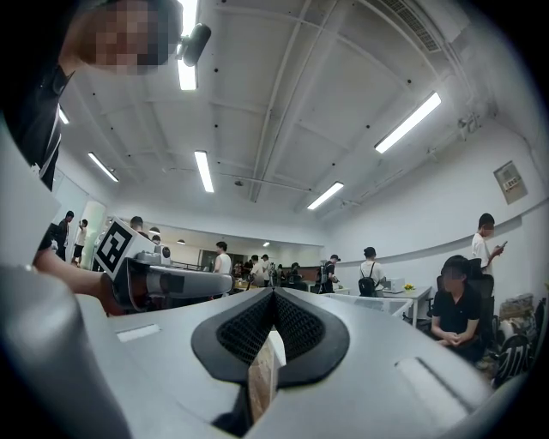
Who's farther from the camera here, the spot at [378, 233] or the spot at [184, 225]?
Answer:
spot at [184, 225]
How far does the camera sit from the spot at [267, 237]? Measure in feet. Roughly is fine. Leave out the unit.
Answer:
13
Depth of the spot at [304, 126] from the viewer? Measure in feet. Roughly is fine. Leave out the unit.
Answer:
6
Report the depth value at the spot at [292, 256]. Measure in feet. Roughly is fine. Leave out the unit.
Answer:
20
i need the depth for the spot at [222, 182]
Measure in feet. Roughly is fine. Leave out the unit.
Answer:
12
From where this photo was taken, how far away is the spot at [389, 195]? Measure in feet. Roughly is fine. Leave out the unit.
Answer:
8
